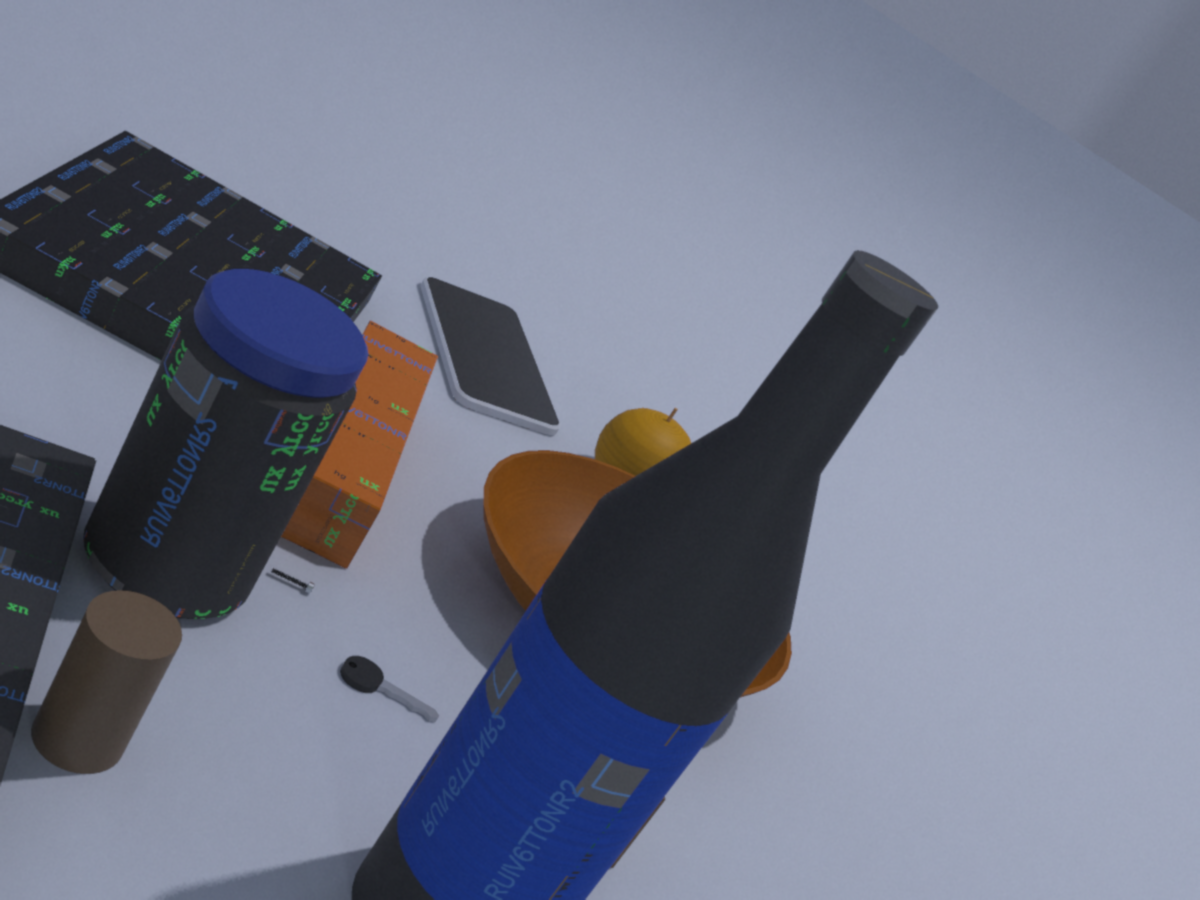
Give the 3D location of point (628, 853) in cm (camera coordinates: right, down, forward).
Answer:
(1.3, 18.0, 63.4)

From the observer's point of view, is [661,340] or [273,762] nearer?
[273,762]

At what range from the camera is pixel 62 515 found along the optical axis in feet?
1.94

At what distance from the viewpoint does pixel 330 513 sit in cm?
68.2

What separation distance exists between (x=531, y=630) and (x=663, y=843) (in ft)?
0.73

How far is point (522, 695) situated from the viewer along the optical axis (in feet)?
1.53

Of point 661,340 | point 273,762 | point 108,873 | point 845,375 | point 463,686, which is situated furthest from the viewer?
point 661,340

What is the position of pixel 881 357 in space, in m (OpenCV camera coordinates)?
(0.083, -0.027, 0.419)

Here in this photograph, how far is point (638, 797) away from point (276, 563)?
0.870 ft

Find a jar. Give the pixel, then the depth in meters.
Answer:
(225, 443), 0.555 meters

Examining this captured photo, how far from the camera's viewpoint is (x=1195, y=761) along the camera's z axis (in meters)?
1.05

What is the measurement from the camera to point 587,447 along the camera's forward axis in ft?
3.10

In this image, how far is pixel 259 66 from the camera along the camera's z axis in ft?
3.98

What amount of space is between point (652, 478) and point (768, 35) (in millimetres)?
2696

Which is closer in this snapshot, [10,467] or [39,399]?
[10,467]

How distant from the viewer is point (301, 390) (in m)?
0.55

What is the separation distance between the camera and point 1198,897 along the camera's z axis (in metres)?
0.88

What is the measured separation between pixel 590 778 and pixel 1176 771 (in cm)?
70.1

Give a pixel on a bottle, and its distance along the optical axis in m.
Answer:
[644,630], 0.439 m
